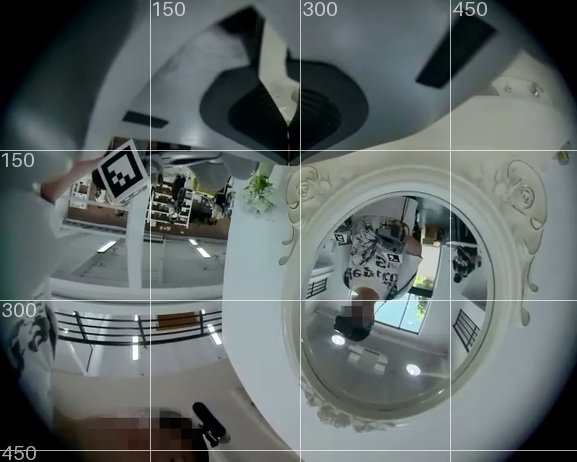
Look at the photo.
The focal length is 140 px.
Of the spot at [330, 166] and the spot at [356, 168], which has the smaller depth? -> spot at [356, 168]
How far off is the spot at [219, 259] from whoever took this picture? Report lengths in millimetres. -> 4296
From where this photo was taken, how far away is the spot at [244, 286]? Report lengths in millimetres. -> 627
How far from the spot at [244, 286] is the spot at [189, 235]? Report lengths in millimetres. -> 5465
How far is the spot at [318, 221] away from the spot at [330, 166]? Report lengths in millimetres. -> 153
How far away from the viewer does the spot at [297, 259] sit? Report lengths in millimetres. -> 359
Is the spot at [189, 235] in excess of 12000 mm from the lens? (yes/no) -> No.
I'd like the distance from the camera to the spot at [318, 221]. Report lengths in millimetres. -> 327
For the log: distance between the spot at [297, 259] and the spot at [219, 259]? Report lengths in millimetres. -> 4672
